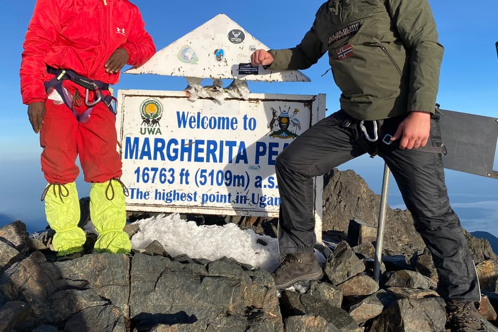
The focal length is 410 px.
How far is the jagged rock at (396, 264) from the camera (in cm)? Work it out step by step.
Edge pixels: (382, 265), (410, 265)
Physical span ≈ 33.6 cm
Span in pixels = 410 − 382 = 28 px
Distance from the camera = focal length × physical span ÷ span in pixels = 410 × 33.6 ÷ 28 = 492.0 cm
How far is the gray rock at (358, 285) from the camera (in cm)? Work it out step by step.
Edge pixels: (343, 295), (374, 280)
Physical span ≈ 33.7 cm
Span in pixels = √((374 − 343)² + (295 − 280)²) = 34 px
Distance from the camera = focal length × physical span ÷ span in pixels = 410 × 33.7 ÷ 34 = 406.4 cm
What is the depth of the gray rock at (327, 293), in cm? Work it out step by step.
Edge pixels: (310, 284), (342, 300)
Physical span ≈ 33.3 cm
Span in pixels = √((342 − 310)² + (300 − 284)²) = 36 px
Distance from the camera = focal length × physical span ÷ span in pixels = 410 × 33.3 ÷ 36 = 379.2 cm
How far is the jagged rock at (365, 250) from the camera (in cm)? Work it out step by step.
Edge pixels: (353, 248), (374, 248)
Physical span ≈ 25.4 cm
Span in pixels = 374 − 353 = 21 px
Distance from the camera = focal length × physical span ÷ span in pixels = 410 × 25.4 ÷ 21 = 495.9 cm
